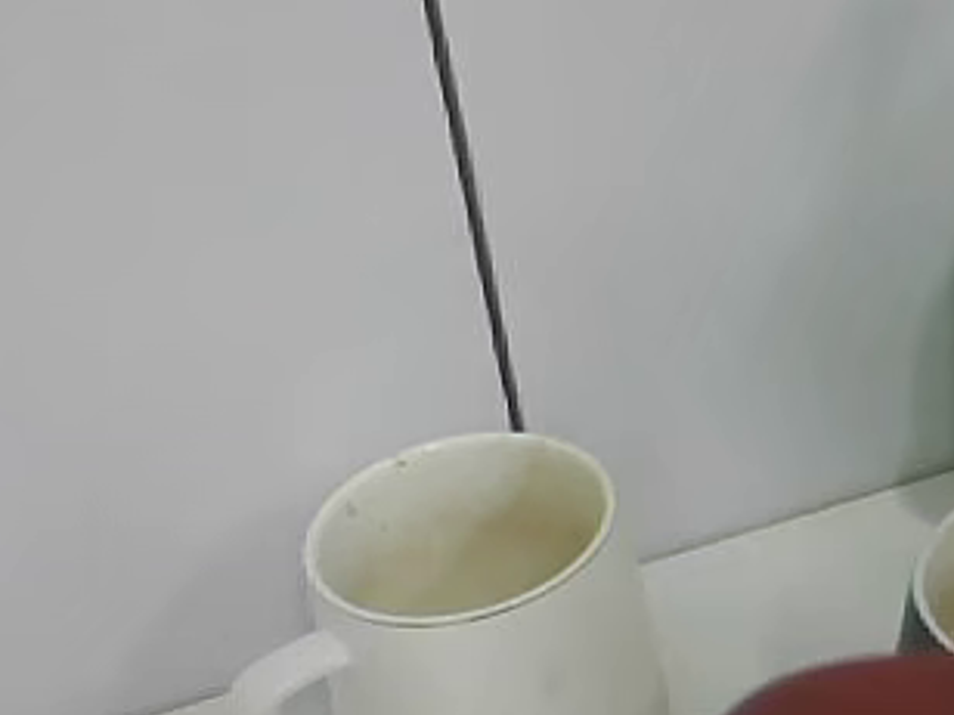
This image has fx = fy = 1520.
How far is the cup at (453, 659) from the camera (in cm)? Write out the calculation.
True size ≈ 10.9 cm
Edge pixels: (229, 707), (647, 619)
Size in pixels = √((647 - 229)² + (707 - 619)²) = 427 px
Depth = focal length · true size / size in pixels = 1520 · 10.9 / 427 = 38.8 cm
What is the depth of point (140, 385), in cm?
42.1
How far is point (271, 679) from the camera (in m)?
0.369
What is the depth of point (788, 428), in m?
0.505
